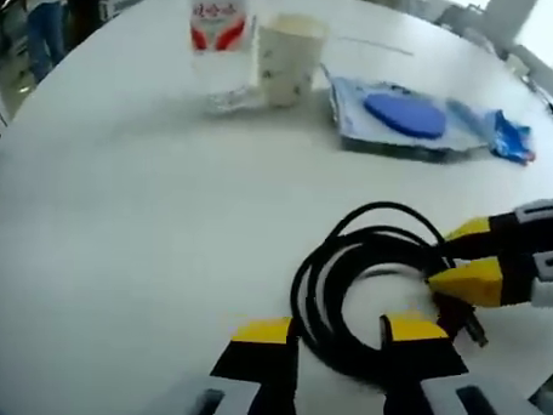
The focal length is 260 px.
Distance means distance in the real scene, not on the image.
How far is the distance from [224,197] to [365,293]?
114mm

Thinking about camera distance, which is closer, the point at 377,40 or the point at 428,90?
the point at 428,90

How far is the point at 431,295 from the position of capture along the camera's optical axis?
0.146 m

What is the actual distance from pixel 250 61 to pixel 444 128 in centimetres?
22.3

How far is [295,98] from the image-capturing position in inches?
9.09

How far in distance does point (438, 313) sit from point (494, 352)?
6.8cm

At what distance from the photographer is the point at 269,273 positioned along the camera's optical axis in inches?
5.96

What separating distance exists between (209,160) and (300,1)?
0.636 m

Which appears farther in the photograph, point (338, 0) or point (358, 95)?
point (338, 0)

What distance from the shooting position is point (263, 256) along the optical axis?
157mm

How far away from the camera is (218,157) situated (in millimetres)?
199

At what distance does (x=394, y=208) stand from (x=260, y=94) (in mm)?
164

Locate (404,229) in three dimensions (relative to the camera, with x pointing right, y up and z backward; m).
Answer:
(0.089, -0.016, -0.163)

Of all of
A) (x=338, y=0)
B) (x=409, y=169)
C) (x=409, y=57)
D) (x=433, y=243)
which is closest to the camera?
(x=433, y=243)

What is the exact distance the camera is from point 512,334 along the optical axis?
0.409 feet

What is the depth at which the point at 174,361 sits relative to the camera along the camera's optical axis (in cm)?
11.8

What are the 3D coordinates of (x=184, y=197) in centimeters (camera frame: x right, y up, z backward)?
(-6.6, 0.7, -17.7)

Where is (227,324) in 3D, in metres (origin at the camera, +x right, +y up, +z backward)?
(-0.030, -0.065, -0.133)

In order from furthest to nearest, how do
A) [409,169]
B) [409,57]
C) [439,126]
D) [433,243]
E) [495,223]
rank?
[409,57] > [439,126] > [409,169] > [433,243] > [495,223]

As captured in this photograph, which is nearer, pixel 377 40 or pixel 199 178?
pixel 199 178

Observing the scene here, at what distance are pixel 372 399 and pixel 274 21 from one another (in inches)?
12.01

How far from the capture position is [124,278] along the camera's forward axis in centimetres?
14.0

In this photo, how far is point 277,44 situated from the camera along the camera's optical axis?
7.02 inches
